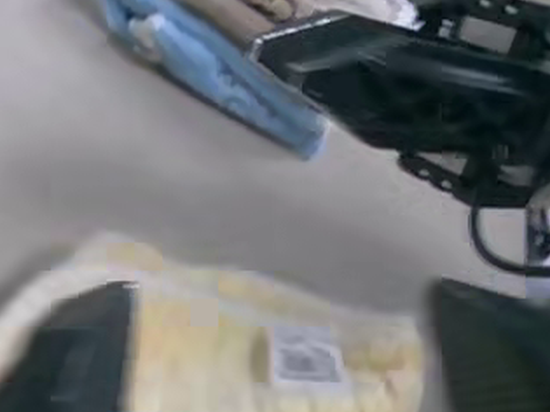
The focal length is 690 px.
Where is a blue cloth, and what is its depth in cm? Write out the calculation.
Location: (196, 54)
Opposite edges: (193, 89), (228, 41)
Size in the image = sqrt((228 - 193)^2 + (89 - 41)^2) = 59 px
True size ≈ 3.5 cm
Depth = focal length * true size / size in the image = 690 * 3.5 / 59 = 40.9 cm
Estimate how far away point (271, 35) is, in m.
0.200
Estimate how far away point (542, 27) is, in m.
0.202
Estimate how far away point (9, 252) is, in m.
0.245
